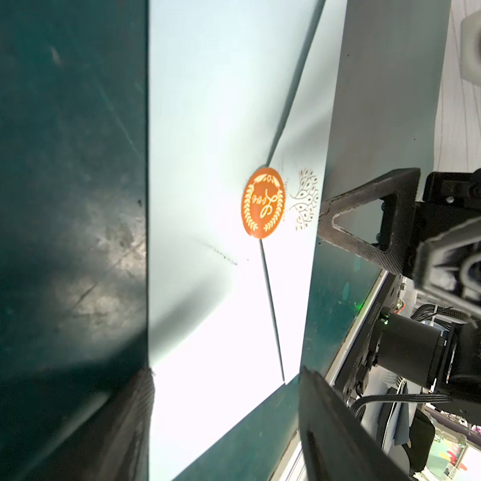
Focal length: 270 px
1. With depth held fixed, what translation aligns the gripper with the round orange seal at (263,202) in mm?
right: 17, up: 42
2. Teleop check — nudging the hand 36 millimeters forward, would it still be short of the round orange seal at (263,202)?
Yes.
